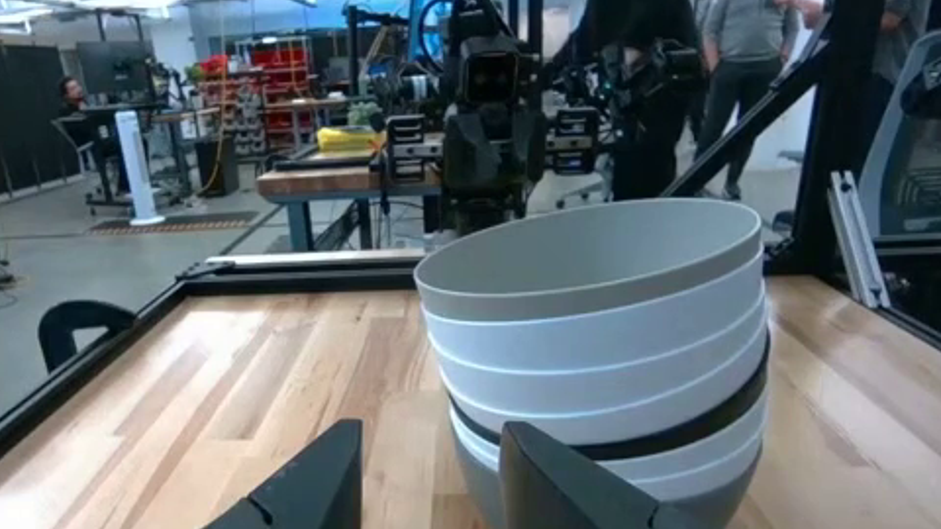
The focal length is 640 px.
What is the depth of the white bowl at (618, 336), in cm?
25.1
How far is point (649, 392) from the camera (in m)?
0.239
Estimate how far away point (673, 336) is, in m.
0.235
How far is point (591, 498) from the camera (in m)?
0.076
